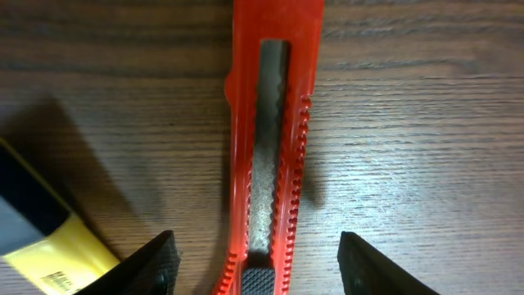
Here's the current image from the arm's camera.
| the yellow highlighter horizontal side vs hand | left |
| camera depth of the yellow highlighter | 8.7 centimeters |
